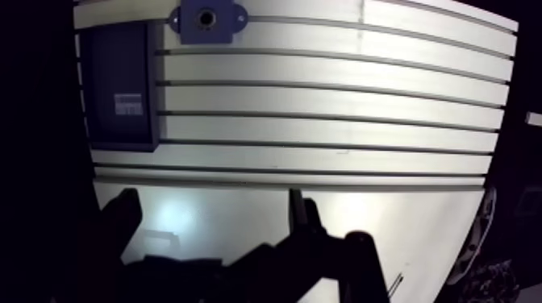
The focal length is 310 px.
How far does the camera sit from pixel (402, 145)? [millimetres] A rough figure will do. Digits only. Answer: 507
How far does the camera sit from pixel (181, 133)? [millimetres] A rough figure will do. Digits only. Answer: 498
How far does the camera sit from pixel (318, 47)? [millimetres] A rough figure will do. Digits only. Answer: 439
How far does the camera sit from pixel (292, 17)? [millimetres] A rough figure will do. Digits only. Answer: 422
